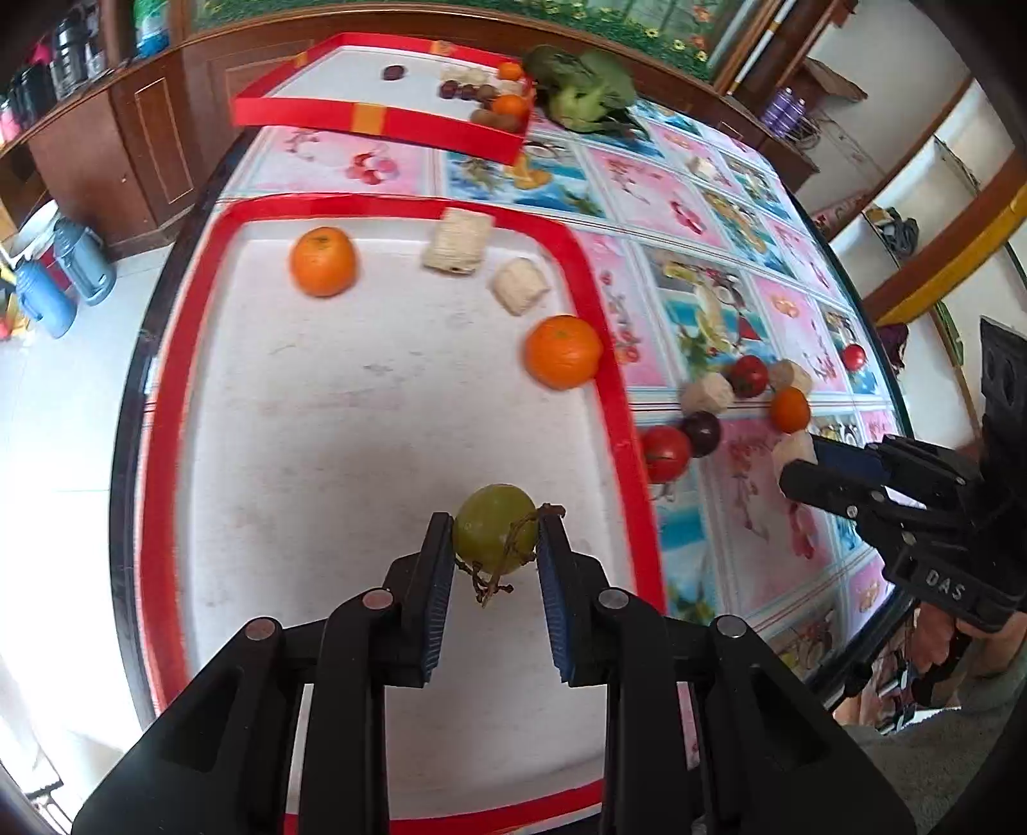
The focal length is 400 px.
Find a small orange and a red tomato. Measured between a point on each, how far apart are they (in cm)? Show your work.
Small orange: pixel (561, 346), depth ≈ 17.9 cm
Red tomato: pixel (665, 444), depth ≈ 17.9 cm
Difference in the image plane ≈ 6.9 cm
Depth difference = 17.9 - 17.9 = 0.0 cm
Total distance = √(difference in the image plane² + depth difference²) = √(6.9² + 0.0²) = 6.9 cm
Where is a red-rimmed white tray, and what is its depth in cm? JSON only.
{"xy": [312, 433], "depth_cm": 15.9}
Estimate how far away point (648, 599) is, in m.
0.155
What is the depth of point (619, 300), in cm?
24.6
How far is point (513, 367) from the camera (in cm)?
20.0
